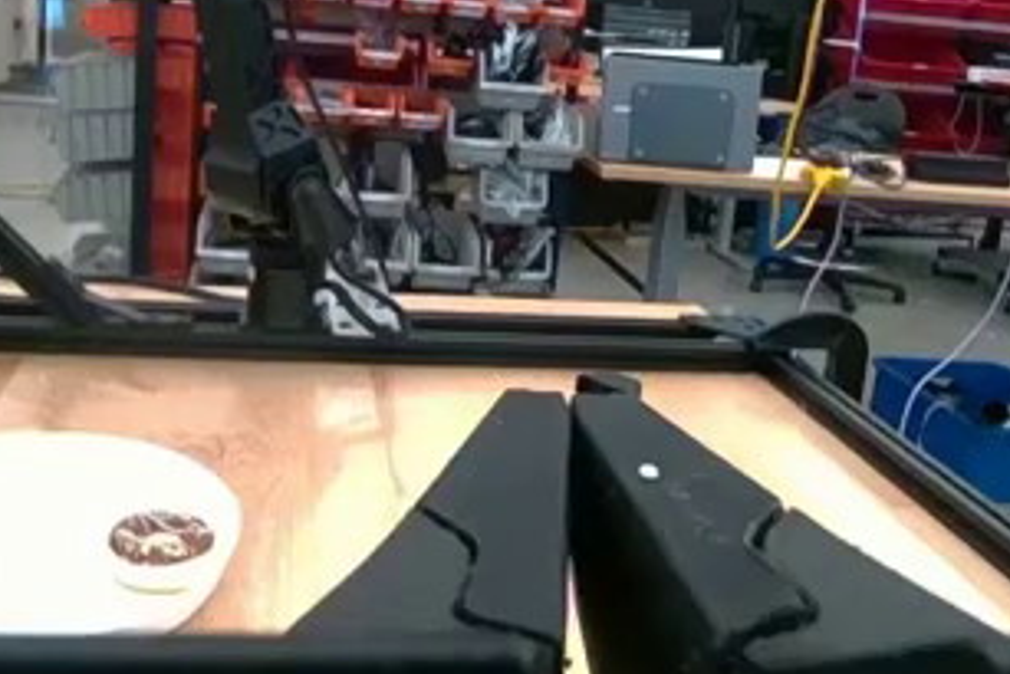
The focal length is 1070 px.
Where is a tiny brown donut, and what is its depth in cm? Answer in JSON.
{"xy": [159, 537], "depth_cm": 46.9}
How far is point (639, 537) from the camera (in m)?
0.073
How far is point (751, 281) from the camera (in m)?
3.444
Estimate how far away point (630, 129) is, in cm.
239.9
